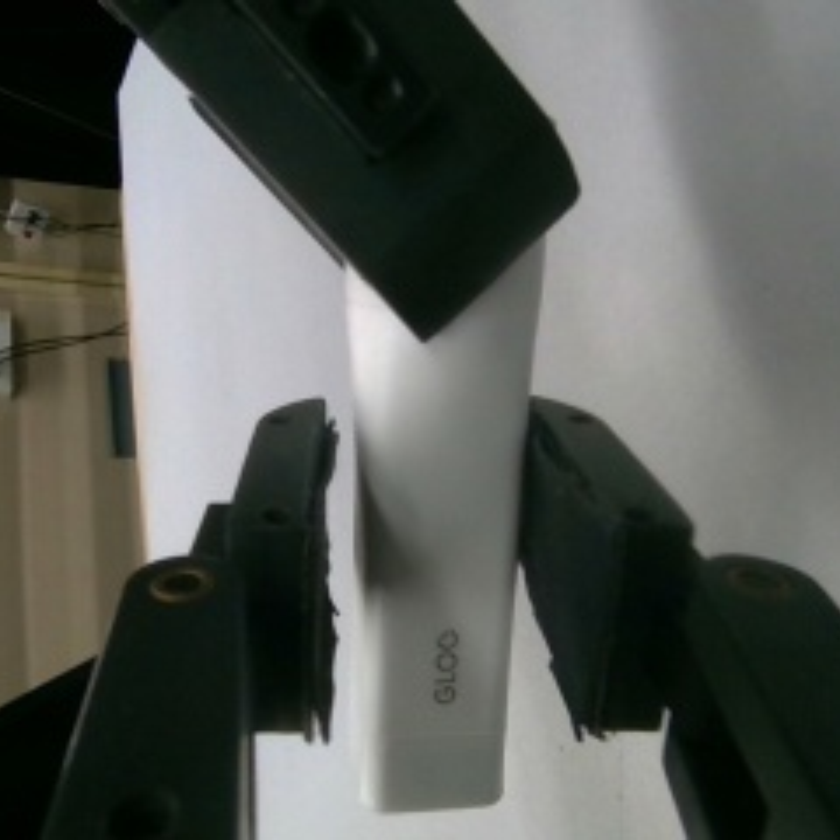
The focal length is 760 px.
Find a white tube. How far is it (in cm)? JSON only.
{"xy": [442, 386], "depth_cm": 8.3}
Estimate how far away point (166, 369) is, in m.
0.432
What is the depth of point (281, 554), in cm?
7.5
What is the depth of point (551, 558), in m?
0.086
